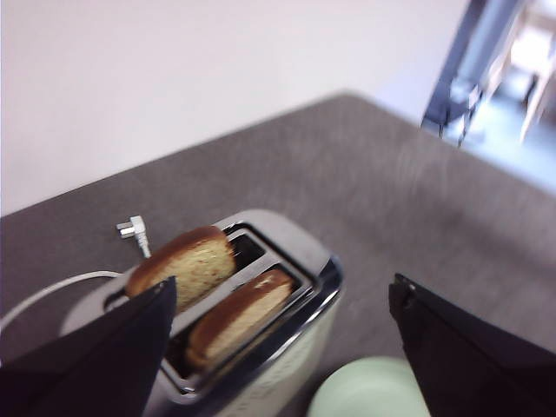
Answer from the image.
How far is the toaster from where the picture was taken, in cm? Just the number.
31.6
What is the lateral distance, with direction, from the gripper tips to the toaster, in cm?
left 2.4
Q: lateral offset of the bread at column 234, row 319 from the end effector's fingertips. I need it in cm.
left 4.2
